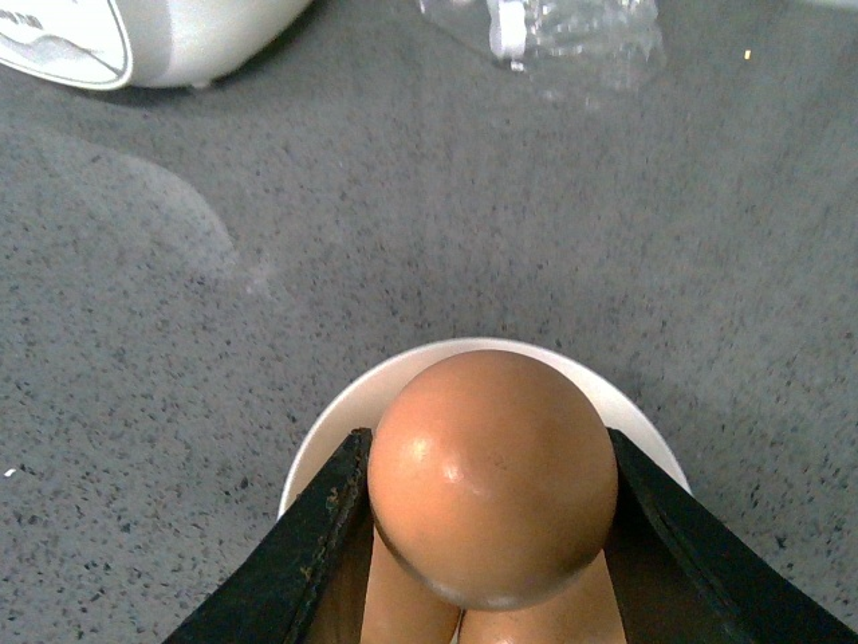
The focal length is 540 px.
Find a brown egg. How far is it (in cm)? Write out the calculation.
Pixel: (492, 468)
Edges: (411, 381), (572, 574)
Size in the image = √((572 - 411)² + (574 - 381)²) = 251 px
Physical size ≈ 3.8 cm
Distance = focal length × physical size / size in the image = 540 × 3.8 / 251 = 8.2 cm
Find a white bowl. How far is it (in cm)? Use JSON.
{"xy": [317, 446], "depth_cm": 16.3}
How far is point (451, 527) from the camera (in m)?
0.074
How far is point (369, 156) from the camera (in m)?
0.302
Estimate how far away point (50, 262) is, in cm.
26.3
